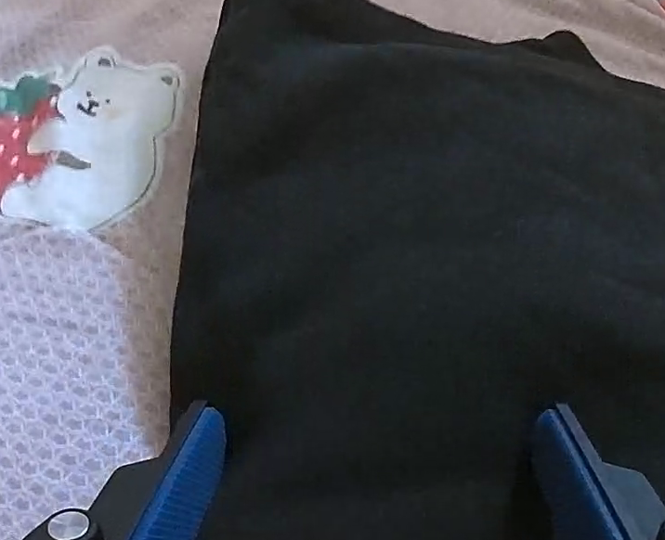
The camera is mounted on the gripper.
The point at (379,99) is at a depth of 0.158 metres.
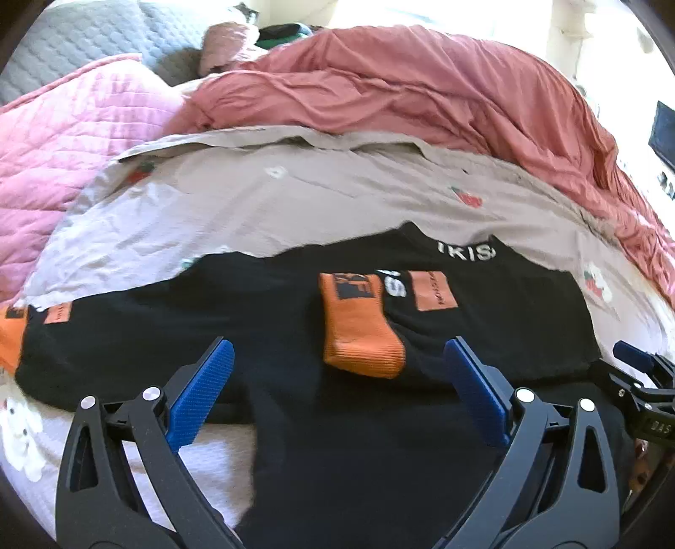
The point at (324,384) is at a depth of 0.161 metres.
